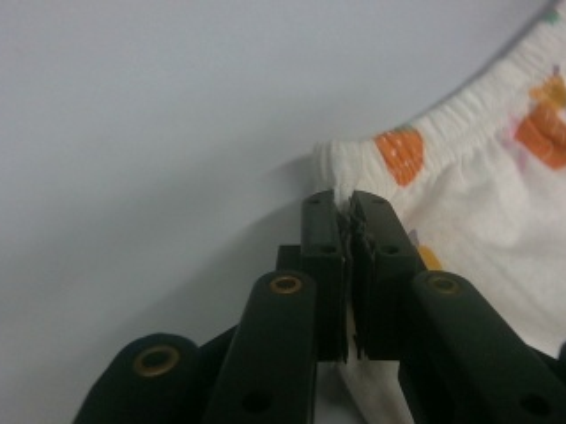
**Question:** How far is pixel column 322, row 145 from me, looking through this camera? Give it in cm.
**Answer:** Roughly 11.8 cm from the viewpoint.

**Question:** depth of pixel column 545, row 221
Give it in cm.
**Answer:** I'd estimate 10.4 cm.

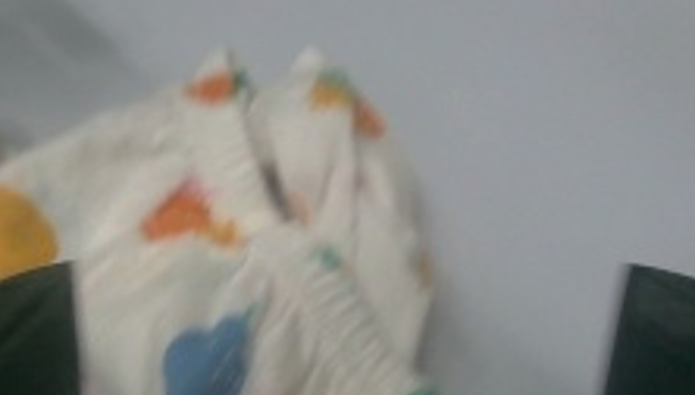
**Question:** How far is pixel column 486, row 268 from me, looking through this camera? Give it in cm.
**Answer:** Roughly 22.3 cm from the viewpoint.

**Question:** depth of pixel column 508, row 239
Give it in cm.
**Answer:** I'd estimate 23.0 cm.

